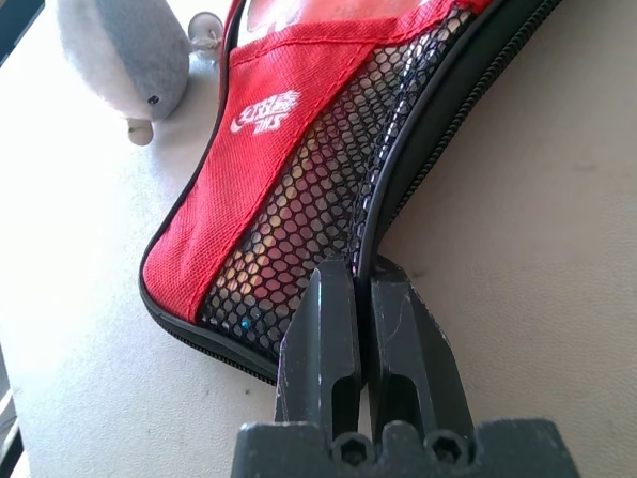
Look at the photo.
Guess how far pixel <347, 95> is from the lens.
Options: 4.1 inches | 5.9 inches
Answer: 5.9 inches
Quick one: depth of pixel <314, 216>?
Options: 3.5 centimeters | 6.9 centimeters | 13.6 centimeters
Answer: 13.6 centimeters
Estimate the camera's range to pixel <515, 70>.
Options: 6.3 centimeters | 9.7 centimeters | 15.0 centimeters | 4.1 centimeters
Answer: 15.0 centimeters
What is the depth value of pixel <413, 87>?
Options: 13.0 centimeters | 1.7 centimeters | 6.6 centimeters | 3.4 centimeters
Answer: 13.0 centimeters
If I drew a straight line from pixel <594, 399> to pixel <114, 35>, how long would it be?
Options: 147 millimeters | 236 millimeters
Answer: 236 millimeters
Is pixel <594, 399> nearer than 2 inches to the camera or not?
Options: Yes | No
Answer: No
